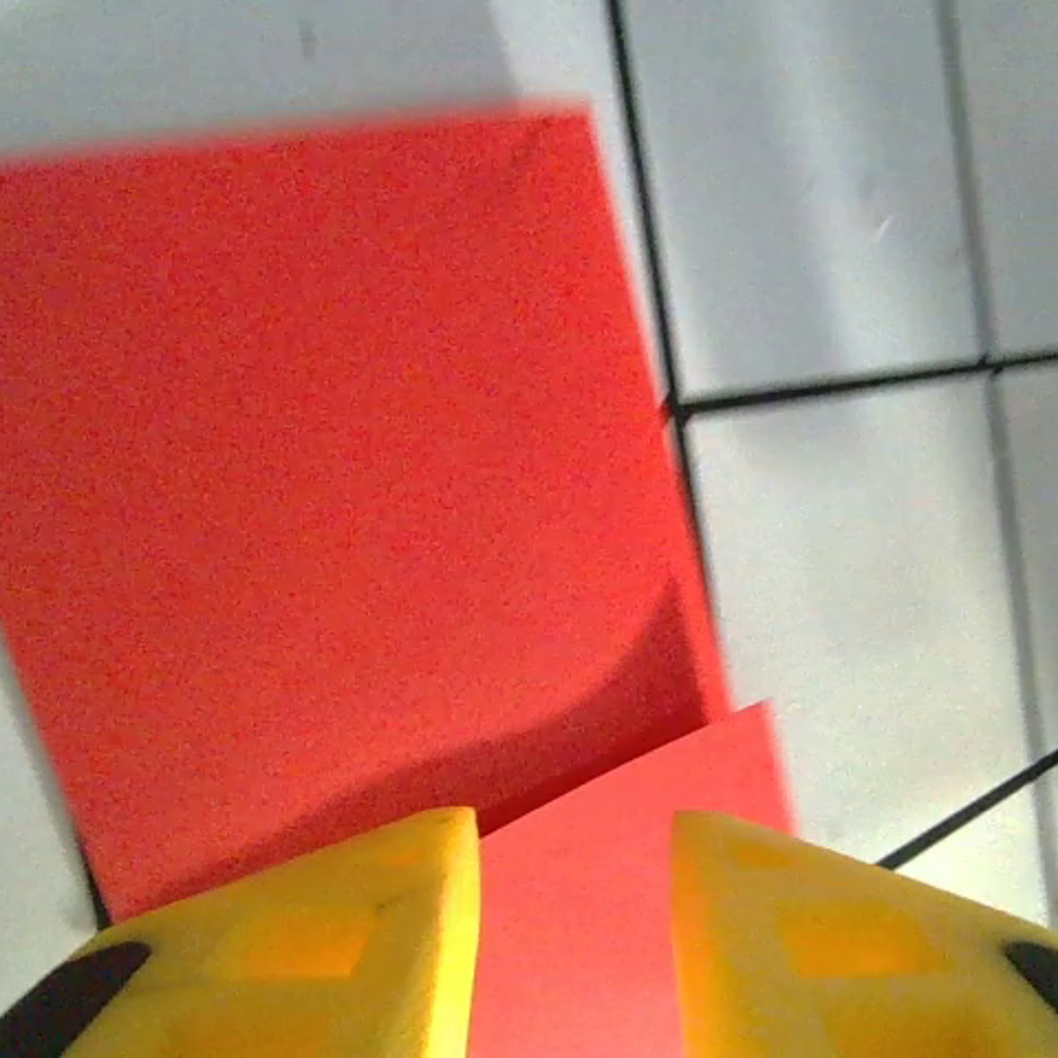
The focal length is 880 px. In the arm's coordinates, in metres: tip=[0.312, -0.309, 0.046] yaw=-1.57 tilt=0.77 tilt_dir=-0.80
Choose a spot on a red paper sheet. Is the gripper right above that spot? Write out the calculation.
Red paper sheet: pixel (289, 417)
Spot straight below the gripper: (418, 783)
Offset right in the image ≈ -0.019 m
Offset up in the image ≈ 0.051 m
Image right, in the arm's axes = (cos(yaw), sin(yaw)) = (cos(-1.57), sin(-1.57)) = (0.001, -1.000)
Image up, in the arm's axes = (-sin(yaw), cos(yaw)) = (1.000, 0.001)
Move = offset right × image right + offset up × image up = -0.019 × (0.001, -1.000) + 0.051 × (1.000, 0.001) = (0.051, 0.019) m
Target = tip + move = (0.312, -0.309) + (0.051, 0.019) = (0.363, -0.290) m
Distance to move = √(0.051² + 0.019²) = 0.054 m
Lined up (within 0.02 m)? 0.054 ≥ 0.02, so no
